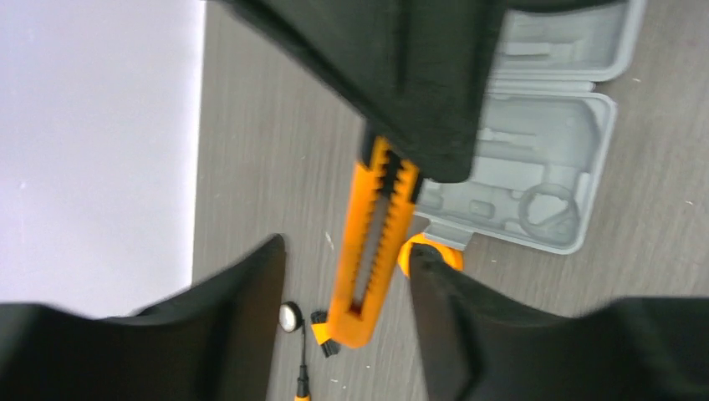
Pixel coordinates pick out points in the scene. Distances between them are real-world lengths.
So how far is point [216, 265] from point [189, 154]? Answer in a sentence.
The distance of point [216, 265] from point [189, 154] is about 0.207 meters.
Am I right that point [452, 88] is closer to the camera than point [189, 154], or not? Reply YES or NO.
YES
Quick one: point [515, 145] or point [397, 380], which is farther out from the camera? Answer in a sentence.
Comparing point [515, 145] and point [397, 380], the more distant object is point [397, 380].
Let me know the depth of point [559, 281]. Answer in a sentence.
Point [559, 281] has a depth from the camera of 0.299 meters.
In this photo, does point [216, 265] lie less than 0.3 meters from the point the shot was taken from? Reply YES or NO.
NO
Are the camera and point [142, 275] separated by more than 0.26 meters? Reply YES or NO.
YES
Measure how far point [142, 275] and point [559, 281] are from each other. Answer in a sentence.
Between point [142, 275] and point [559, 281], the distance is 0.652 meters.
